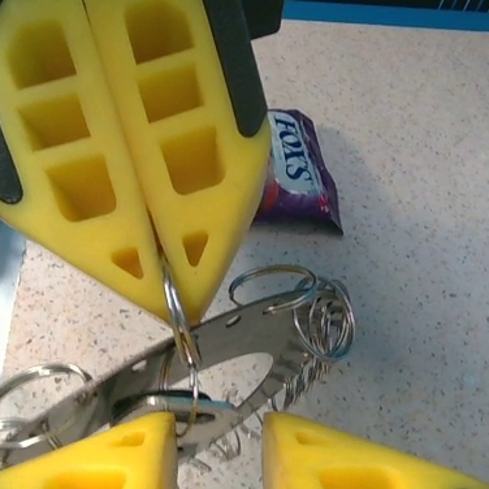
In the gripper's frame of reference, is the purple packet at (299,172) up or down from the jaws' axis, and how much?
It's 0.044 m down.
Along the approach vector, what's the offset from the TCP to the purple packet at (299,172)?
Roughly 0.298 m.
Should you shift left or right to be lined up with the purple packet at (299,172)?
The purple packet at (299,172)? right.
